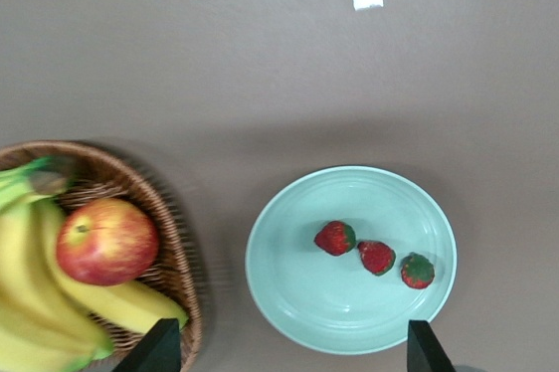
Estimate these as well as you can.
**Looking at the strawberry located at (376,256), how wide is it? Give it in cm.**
3.2 centimetres

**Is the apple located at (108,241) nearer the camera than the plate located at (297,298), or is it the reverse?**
The apple

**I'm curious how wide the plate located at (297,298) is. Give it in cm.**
19.7 centimetres

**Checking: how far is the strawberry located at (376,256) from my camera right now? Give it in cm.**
35.2 centimetres

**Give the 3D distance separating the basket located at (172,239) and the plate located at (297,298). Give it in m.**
0.138 metres

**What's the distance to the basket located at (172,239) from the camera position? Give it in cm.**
34.5 centimetres

